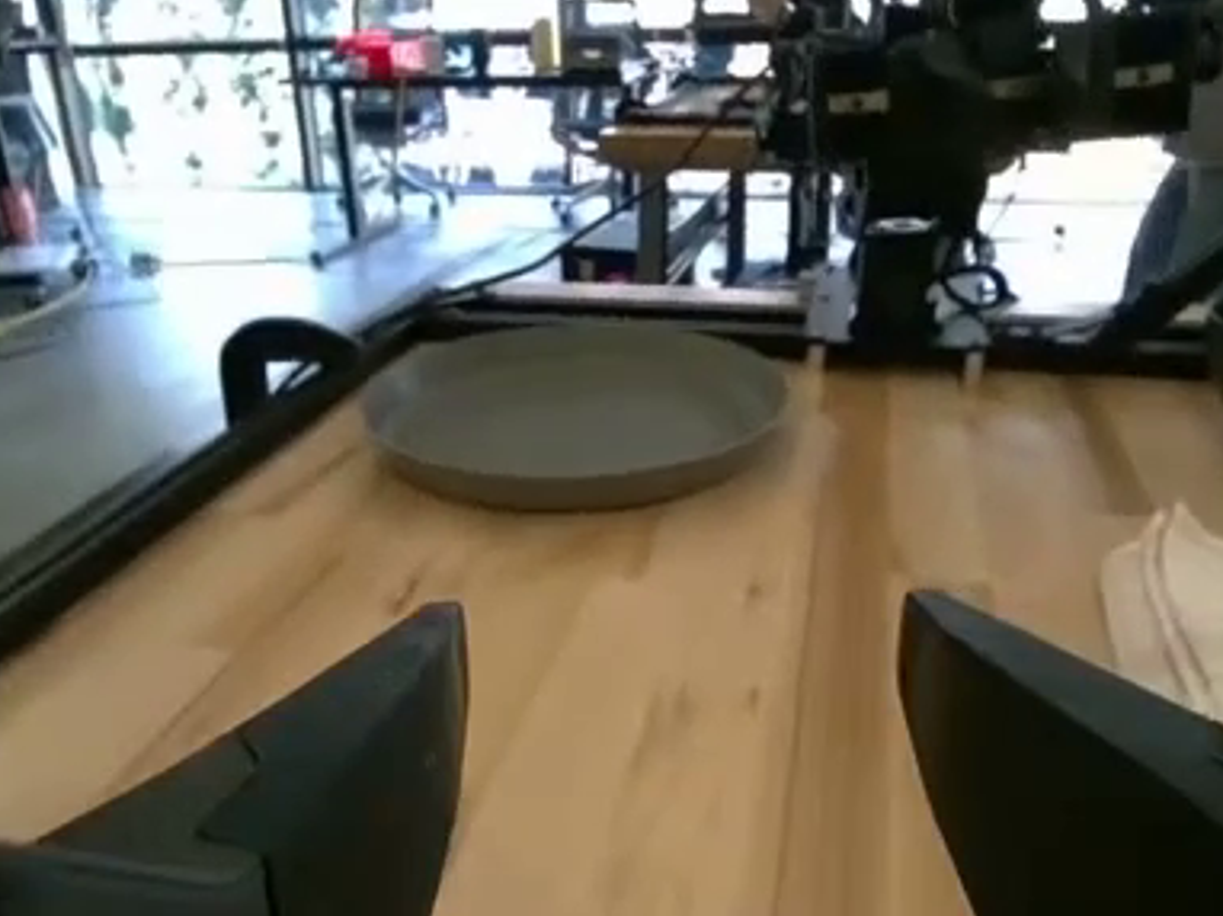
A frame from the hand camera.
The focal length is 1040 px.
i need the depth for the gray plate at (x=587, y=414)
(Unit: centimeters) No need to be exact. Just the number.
66
